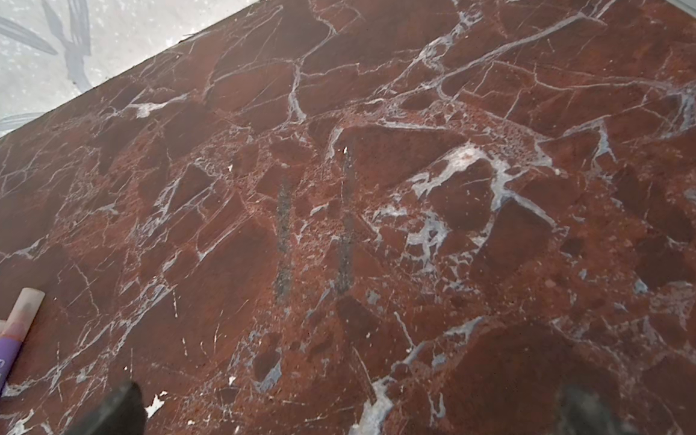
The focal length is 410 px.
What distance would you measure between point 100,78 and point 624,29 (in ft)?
1.931

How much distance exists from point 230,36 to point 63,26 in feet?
0.717

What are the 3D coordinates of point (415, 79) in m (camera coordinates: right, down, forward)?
(0.054, -0.103, 0.315)

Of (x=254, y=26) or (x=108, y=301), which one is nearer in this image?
(x=108, y=301)

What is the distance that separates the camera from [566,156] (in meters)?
0.242

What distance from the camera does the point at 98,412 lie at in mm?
85

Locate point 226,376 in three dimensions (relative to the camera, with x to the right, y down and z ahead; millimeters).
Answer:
(-71, 86, 249)

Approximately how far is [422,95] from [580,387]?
200mm

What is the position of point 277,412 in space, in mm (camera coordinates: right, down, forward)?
(-38, 96, 229)

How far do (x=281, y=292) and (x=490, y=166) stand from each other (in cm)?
15.2

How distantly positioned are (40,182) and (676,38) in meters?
0.571

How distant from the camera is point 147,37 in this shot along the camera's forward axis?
507mm

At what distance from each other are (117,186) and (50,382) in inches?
6.24

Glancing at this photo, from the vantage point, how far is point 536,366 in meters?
0.198

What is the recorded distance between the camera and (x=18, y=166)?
45.9 cm

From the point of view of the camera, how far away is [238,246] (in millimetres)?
293

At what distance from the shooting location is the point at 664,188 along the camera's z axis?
0.704ft

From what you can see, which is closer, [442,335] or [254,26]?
[442,335]

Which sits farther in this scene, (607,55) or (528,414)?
(607,55)

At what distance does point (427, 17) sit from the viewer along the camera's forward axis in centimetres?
34.8

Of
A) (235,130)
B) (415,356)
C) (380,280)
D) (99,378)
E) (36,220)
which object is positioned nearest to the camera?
(415,356)

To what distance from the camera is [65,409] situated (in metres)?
0.275

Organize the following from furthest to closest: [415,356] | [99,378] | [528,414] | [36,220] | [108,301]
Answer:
[36,220]
[108,301]
[99,378]
[415,356]
[528,414]
